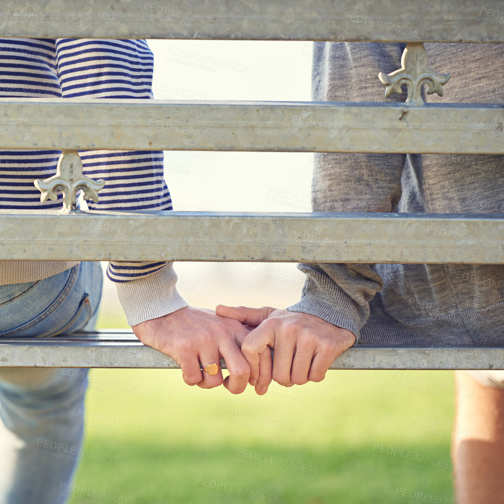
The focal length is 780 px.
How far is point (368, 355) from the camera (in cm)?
74.3
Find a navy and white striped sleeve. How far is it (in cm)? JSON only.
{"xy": [122, 165], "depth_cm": 77.8}
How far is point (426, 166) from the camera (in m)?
0.925
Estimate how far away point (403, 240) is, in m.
0.700
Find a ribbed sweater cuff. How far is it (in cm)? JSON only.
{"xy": [150, 296], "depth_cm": 81.3}
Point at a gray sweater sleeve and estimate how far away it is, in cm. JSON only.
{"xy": [350, 179], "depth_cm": 89.2}
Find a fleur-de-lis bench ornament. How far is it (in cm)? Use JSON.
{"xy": [414, 75], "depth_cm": 68.3}
